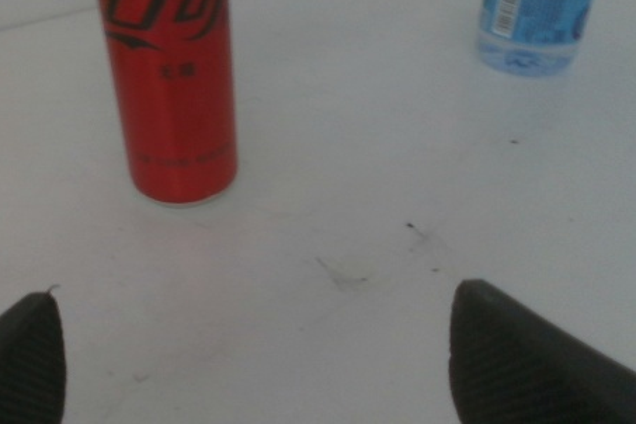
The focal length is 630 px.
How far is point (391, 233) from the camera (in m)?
0.303
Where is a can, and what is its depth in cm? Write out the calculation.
Location: (166, 73)
Edges: (110, 62), (230, 56)
Size in the image = sqrt((230 - 110)^2 + (62 - 56)^2) = 120 px
True size: about 5.4 cm
Distance = focal length * true size / size in the image = 630 * 5.4 / 120 = 28.4 cm
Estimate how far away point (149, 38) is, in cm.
26.2
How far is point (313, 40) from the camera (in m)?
0.481
